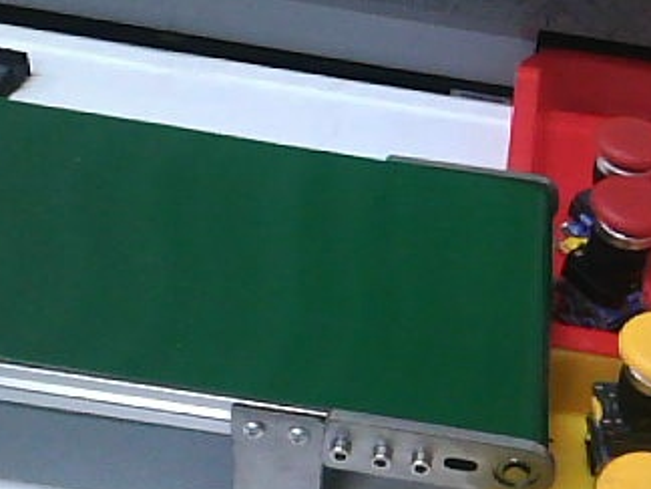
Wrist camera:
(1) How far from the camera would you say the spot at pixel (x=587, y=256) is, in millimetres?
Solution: approx. 443 millimetres
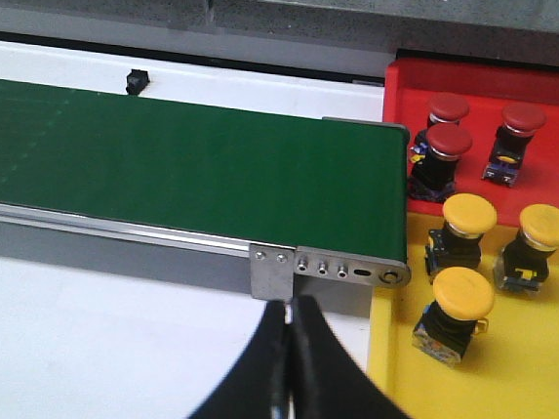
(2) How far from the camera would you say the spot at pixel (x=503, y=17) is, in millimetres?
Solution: approx. 520 millimetres
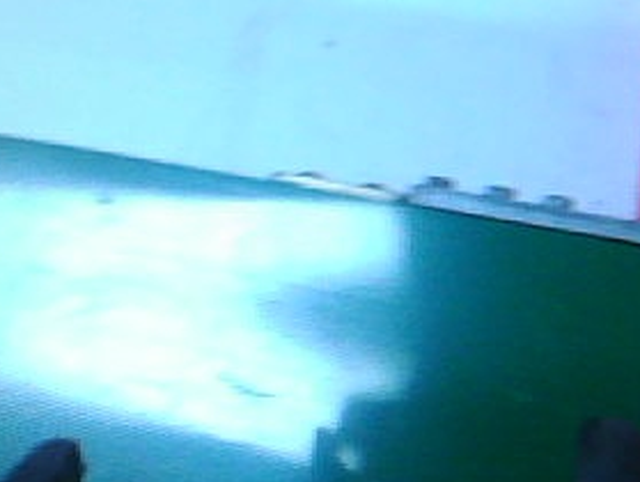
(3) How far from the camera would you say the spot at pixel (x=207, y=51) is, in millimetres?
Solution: approx. 349 millimetres
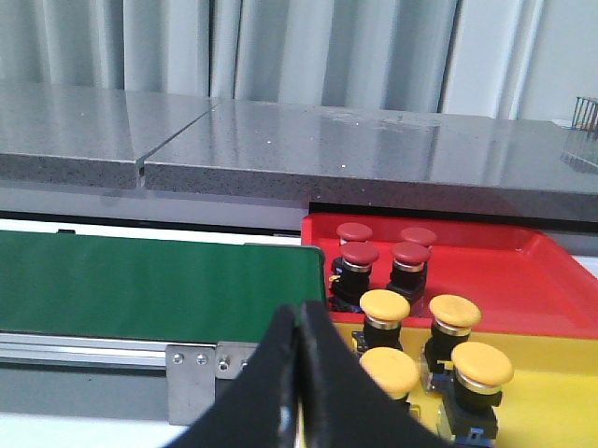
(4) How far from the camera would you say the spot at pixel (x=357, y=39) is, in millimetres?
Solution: approx. 1192 millimetres
